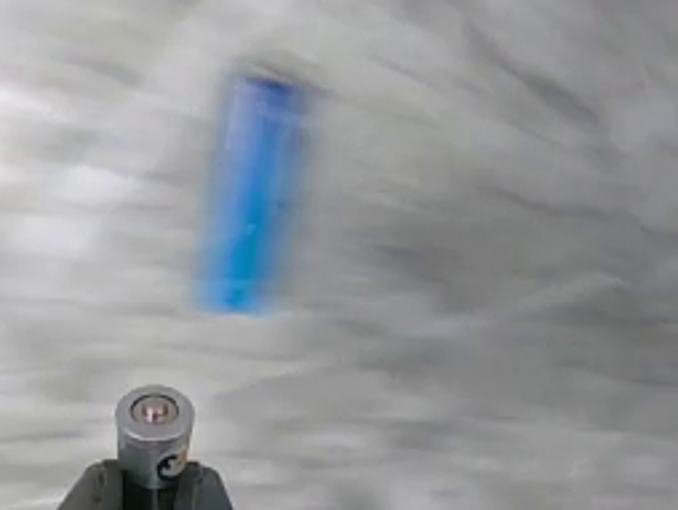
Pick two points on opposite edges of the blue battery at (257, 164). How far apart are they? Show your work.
Actual size ≈ 4.3 cm
Opposite edges: (233, 311), (272, 77)
Apparent size = √((272 − 233)² + (311 − 77)²) = 237 px
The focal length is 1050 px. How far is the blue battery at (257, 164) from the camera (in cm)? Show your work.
Depth = focal length × actual size ÷ apparent size = 1050 × 4.3 ÷ 237 = 19.1 cm
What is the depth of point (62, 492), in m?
0.227
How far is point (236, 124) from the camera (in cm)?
19.0
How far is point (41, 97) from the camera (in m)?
0.191
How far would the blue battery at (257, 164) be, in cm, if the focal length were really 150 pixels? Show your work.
Depth = focal length × actual size ÷ apparent size = 150 × 4.3 ÷ 237 = 2.7 cm
